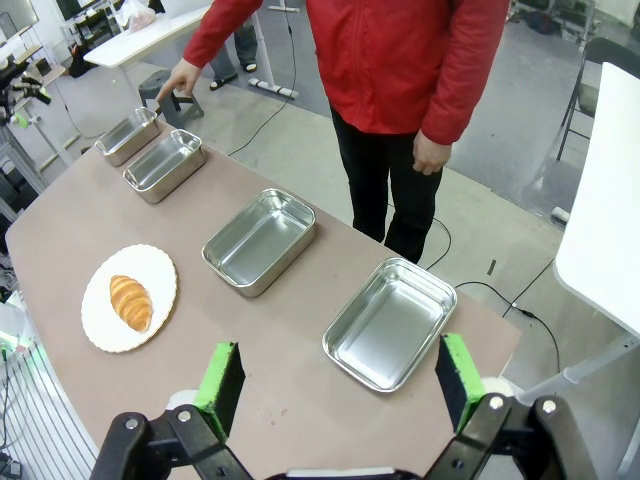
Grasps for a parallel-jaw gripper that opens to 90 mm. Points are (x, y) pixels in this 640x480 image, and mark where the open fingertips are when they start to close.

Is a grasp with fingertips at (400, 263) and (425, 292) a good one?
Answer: No

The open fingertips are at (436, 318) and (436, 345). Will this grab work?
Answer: No

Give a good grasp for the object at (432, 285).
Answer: [[348, 290], [377, 309]]

